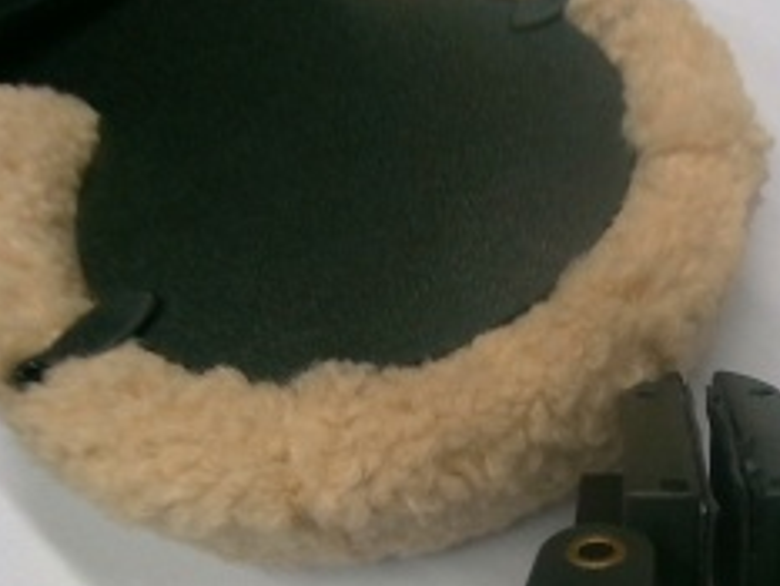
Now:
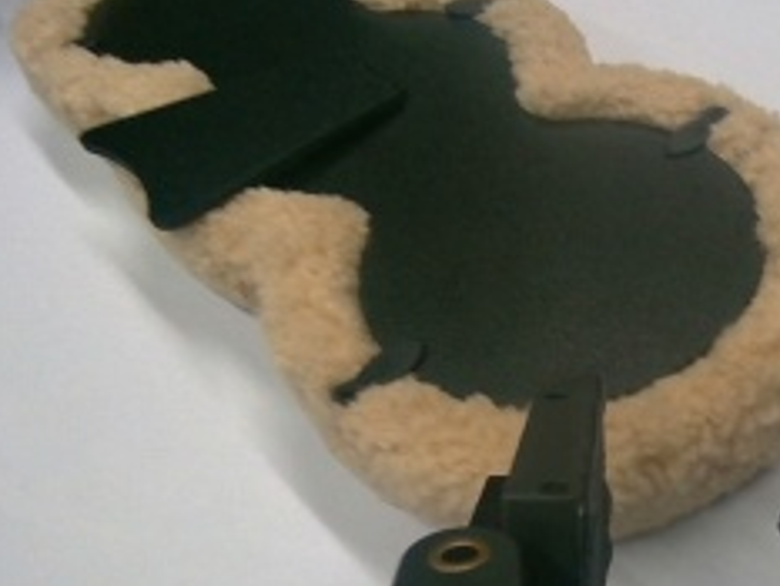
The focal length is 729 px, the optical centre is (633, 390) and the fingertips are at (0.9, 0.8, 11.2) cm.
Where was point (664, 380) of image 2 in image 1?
[487, 336]
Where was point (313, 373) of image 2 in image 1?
out of view
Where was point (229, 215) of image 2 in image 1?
out of view
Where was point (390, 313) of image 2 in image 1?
[114, 252]
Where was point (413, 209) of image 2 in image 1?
[162, 107]
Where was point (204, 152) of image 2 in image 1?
out of view
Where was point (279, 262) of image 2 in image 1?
out of view
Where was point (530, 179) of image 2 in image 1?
[329, 63]
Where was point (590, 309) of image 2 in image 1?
[396, 240]
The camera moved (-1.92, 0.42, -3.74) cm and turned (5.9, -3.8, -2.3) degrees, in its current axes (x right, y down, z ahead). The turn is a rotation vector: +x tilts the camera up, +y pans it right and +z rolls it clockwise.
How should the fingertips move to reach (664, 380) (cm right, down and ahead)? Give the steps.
Match in image 1: (487, 336)
Lens distortion: small
Corrected for the turn = (487, 336) rotated by (-5.9, 3.8, 2.3) degrees = (538, 407)
Parallax in x = 538 − 664 = -126 px
Pixels from centre = 538 − 633 = -95 px
Depth = (focal length × move right − pixels from centre × move ahead) ÷ parallax = (729 × (-1.92) − (-95) × (-3.74)) ÷ (-126) = (-1399.68 − 355.3) ÷ (-126) = -1754.98 ÷ (-126) = 13.9 cm
Right of the camera = (x − centre x) × depth ÷ focal length = (664 − 633) × 13.9 ÷ 729 = 0.6 cm
Down from the camera = (y − centre y) × depth ÷ focal length = (380 − 390) × 13.9 ÷ 729 = -0.2 cm
Offset = (right, down, depth) − fingertips = (0.6, -0.2, 13.9) − (0.9, 0.8, 11.2) = (-0.3, -1.0, 2.7) cm
Is that point where the fingertips would close? no
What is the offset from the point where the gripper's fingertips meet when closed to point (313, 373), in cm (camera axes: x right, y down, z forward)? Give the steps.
Match in image 1: out of view, so can't triangulate
Depth by eye ≈ 14.2 cm
Right of the camera = (x − centre x) × depth ÷ focal length = (313 − 633) × 14.2 ÷ 729 = -6.2 cm
Down from the camera = (y − centre y) × depth ÷ focal length = (373 − 390) × 14.2 ÷ 729 = -0.3 cm
Offset = (right, down, depth) − fingertips = (-6.2, -0.3, 14.2) − (0.9, 0.8, 11.2) = (-7.1, -1.1, 3.0) cm
Is that point where the fingertips would close? no
